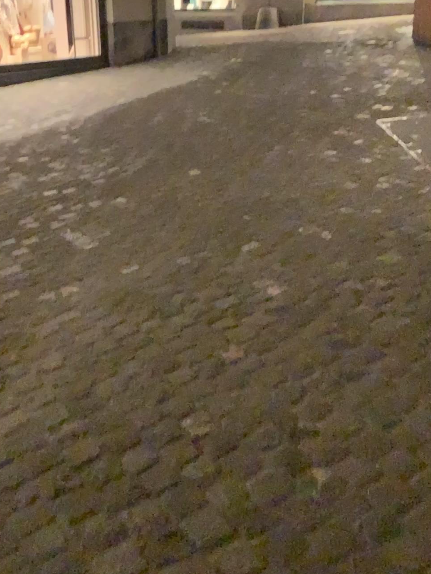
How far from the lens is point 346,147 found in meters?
4.55

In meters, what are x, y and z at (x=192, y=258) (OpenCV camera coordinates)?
(-0.10, -0.13, 3.15)

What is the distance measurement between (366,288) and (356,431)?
2.91 feet

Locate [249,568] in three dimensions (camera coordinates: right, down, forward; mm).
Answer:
(72, 611, 1591)

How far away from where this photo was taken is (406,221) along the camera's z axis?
335 cm

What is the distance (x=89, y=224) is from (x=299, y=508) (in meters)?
2.30

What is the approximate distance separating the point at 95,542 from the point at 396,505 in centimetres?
71

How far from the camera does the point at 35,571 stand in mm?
1621

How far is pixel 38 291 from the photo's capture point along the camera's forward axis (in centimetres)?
301

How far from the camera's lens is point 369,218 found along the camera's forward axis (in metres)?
3.43

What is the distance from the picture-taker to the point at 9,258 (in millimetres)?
3389

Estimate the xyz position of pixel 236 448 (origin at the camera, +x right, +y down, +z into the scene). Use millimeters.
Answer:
(54, 436, 1957)

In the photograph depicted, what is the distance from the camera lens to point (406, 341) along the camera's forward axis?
237cm

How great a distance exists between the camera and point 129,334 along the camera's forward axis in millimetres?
2586

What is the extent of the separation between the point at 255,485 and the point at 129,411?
503mm

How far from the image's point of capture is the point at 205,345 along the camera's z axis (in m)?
2.47
